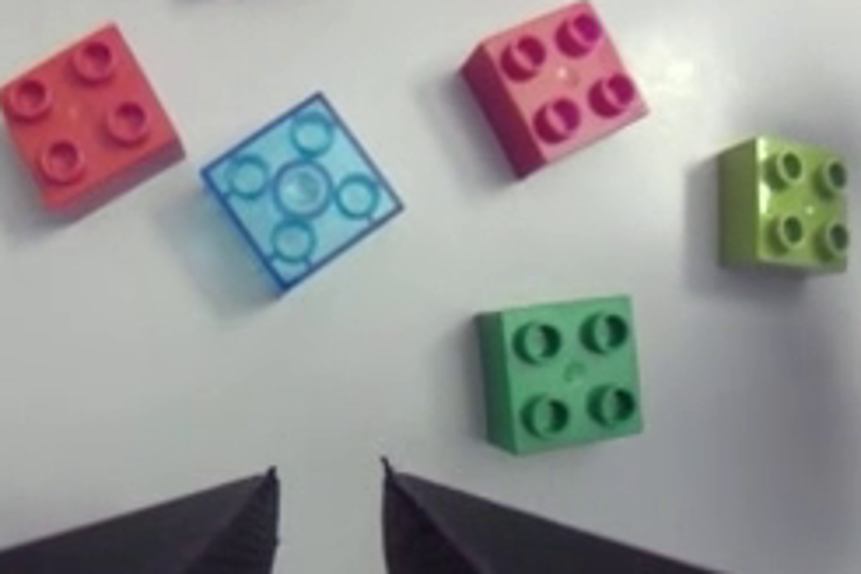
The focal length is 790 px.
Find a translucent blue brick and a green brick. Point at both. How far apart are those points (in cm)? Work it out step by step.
Translucent blue brick: pixel (302, 187), depth ≈ 16.6 cm
Green brick: pixel (558, 351), depth ≈ 16.4 cm
Gap in the image plane ≈ 6.5 cm
Depth gap = 16.6 - 16.4 = 0.2 cm
Distance = sqrt(gap in the image plane^2 + depth gap^2) = sqrt(6.5^2 + 0.2^2) = 6.5 cm
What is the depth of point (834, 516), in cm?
18.9
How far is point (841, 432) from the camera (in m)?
0.191
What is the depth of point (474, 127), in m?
0.188
